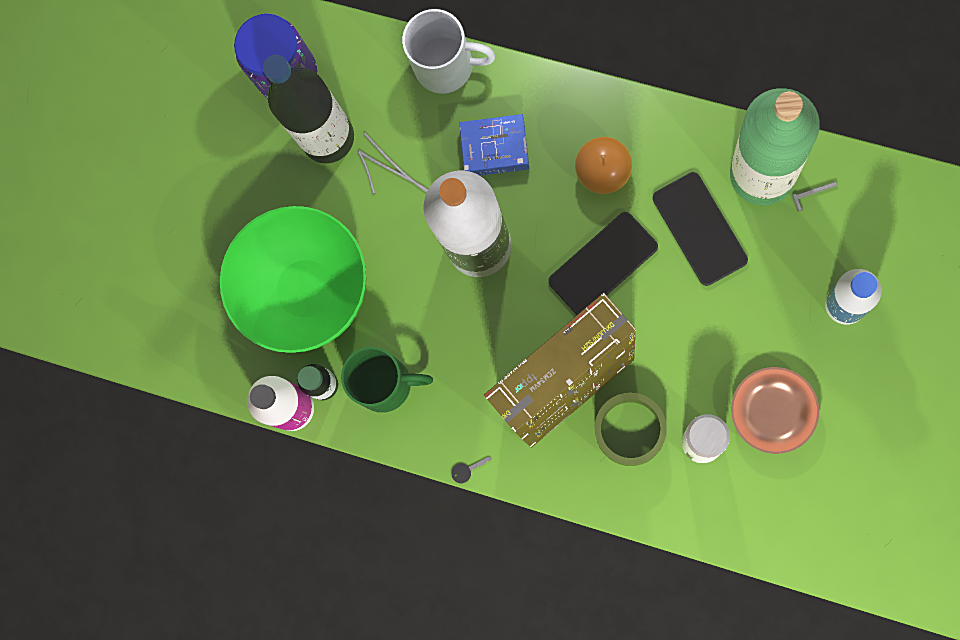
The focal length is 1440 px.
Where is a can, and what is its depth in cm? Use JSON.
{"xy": [705, 438], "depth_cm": 174.9}
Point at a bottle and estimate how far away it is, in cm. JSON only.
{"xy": [308, 111], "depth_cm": 179.0}
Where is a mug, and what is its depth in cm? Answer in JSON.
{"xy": [378, 379], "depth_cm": 193.2}
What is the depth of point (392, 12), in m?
2.846
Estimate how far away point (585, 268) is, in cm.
192.3
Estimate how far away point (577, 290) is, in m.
1.919
